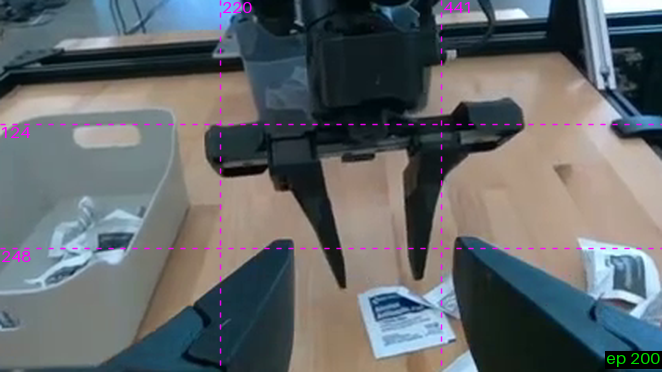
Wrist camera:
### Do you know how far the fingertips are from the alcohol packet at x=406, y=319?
219 mm

